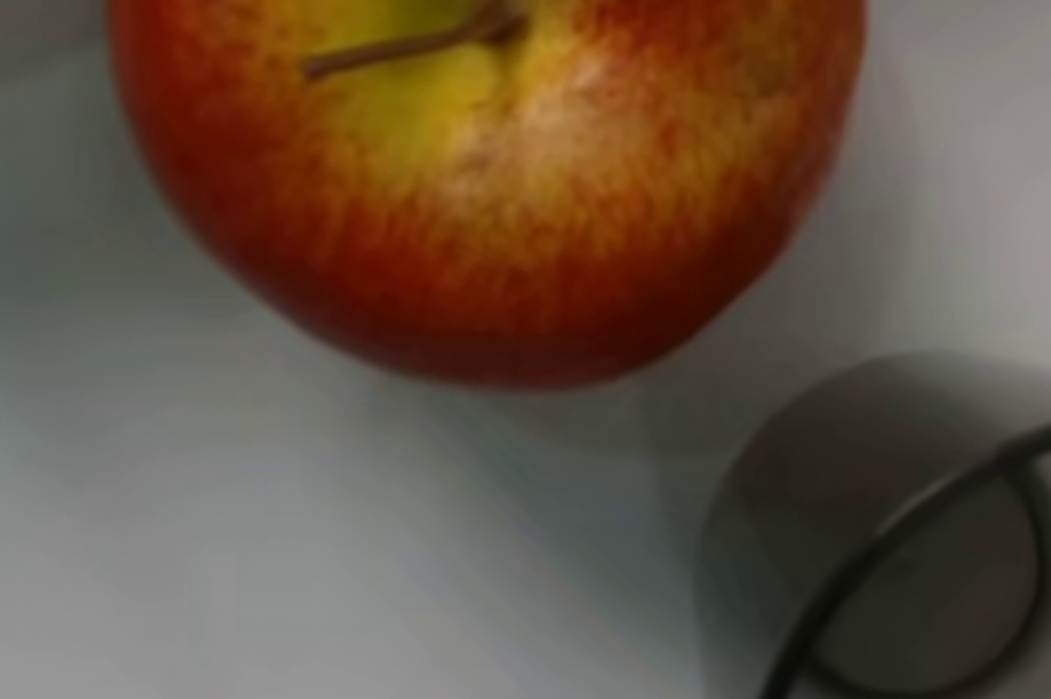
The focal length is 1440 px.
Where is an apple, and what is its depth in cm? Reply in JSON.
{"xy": [488, 65], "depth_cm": 14.1}
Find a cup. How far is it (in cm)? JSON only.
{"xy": [976, 600], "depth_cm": 23.4}
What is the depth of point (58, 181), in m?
0.206
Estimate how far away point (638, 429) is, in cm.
22.1
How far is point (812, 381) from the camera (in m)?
0.225
